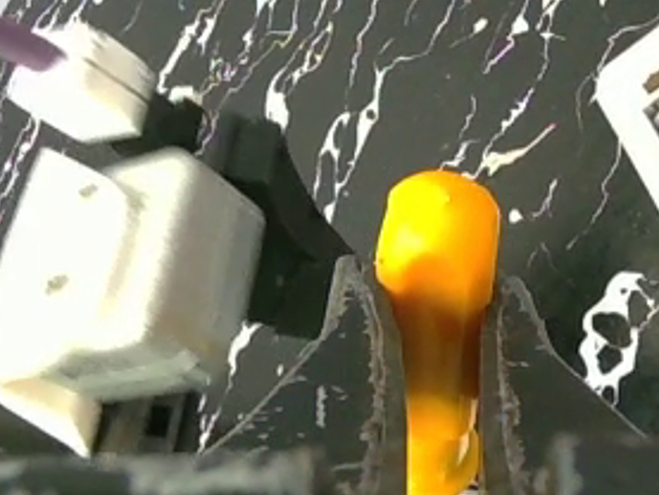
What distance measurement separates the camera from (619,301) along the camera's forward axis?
32.1cm

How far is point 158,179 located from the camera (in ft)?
0.61

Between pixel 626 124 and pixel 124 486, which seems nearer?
pixel 124 486

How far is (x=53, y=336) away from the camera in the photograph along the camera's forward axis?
0.18m

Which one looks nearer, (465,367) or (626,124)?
(465,367)

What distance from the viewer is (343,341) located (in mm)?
114

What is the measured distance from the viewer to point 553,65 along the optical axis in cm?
36.2

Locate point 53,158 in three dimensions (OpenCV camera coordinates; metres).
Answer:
(-0.056, -0.019, 0.202)

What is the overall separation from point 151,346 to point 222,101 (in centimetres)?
33.7

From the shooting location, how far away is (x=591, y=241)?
13.16 inches

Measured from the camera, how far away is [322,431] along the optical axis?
9.0cm

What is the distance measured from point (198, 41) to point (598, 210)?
27.8cm

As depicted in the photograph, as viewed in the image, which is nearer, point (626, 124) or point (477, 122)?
point (626, 124)

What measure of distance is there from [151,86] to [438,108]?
8.64 inches

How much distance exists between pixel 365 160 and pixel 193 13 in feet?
0.58

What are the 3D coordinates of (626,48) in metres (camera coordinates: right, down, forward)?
(0.113, -0.076, 0.341)

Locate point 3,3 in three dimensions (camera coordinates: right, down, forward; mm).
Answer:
(-236, -180, 710)

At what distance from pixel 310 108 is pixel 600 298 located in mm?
186

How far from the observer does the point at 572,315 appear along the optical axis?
1.093ft

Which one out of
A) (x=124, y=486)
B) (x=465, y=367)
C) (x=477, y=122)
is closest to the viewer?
(x=124, y=486)

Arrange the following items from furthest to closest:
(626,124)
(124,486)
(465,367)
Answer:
(626,124) > (465,367) > (124,486)

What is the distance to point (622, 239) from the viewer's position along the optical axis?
325 millimetres
